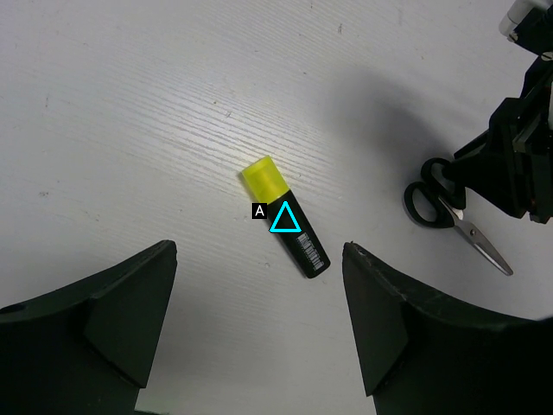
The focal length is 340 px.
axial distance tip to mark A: 84 millimeters.
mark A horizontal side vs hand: Right.
